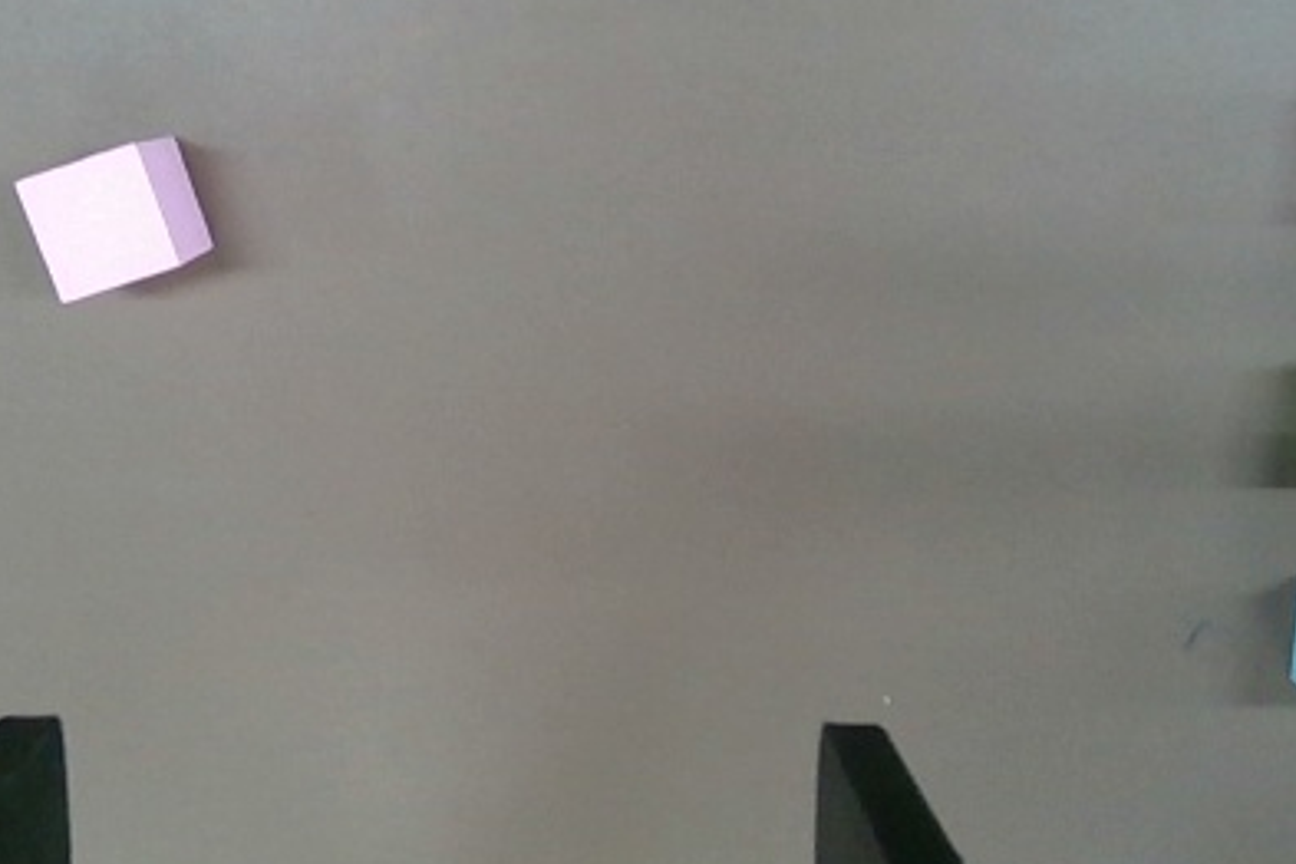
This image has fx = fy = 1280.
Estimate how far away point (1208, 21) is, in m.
0.607
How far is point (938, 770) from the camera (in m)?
0.683
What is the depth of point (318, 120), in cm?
63.3
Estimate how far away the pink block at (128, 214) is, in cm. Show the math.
Actual size: about 7.3 cm
Edge pixels: (41, 243), (192, 193)
Size in pixels = sqrt((192 - 41)^2 + (243 - 193)^2) = 159 px
Distance = focal length * actual size / size in pixels = 1280 * 7.3 / 159 = 58.8 cm
